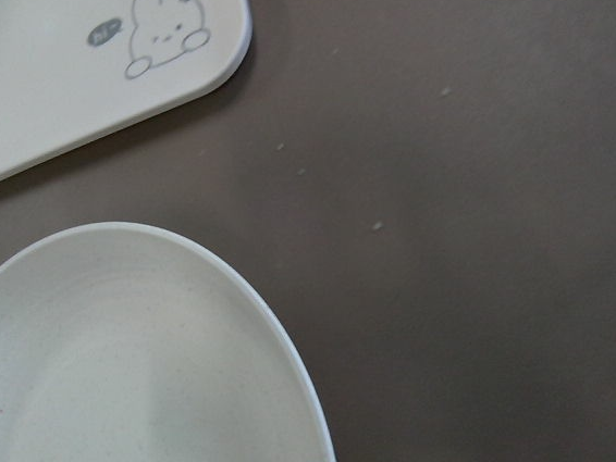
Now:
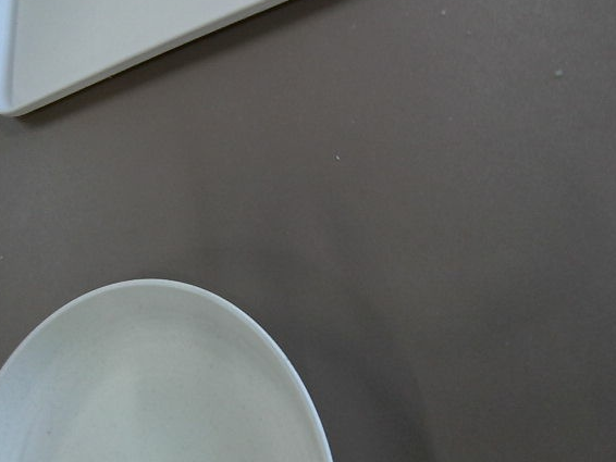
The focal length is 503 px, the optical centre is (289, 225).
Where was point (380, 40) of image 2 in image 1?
[226, 165]
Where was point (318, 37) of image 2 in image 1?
[173, 155]
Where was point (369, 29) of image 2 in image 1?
[218, 152]
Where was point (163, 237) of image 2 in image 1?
hidden
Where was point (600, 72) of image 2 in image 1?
[417, 222]
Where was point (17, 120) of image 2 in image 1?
out of view
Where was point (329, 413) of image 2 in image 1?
out of view
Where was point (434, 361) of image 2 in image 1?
out of view
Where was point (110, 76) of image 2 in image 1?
out of view
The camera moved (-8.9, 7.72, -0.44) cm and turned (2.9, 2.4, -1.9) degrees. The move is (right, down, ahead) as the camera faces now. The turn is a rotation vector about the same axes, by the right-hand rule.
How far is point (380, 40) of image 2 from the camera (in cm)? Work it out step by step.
Match in image 1: (226, 165)
Lens distortion: small
Without the rotation = (226, 165) rotated by (-2.9, -2.4, 1.9) degrees = (206, 188)
Parallax in x = 206 - 380 = -174 px
Pixels from centre = 206 - 289 = -83 px
Depth = (focal length · move right - pixels from centre · move ahead) / parallax = (503 · (-8.9) - (-83) · (-0.44)) / (-174) = (-4476.7 - 36.52) / (-174) = -4513.22 / (-174) = 25.9 cm
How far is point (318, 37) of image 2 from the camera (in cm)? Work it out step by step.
Match in image 1: (173, 155)
Lens distortion: small
Without the rotation = (173, 155) rotated by (-2.9, -2.4, 1.9) degrees = (153, 176)
Parallax in x = 153 - 318 = -165 px
Pixels from centre = 153 - 289 = -136 px
Depth = (focal length · move right - pixels from centre · move ahead) / parallax = (503 · (-8.9) - (-136) · (-0.44)) / (-165) = (-4476.7 - 59.84) / (-165) = -4536.54 / (-165) = 27.5 cm
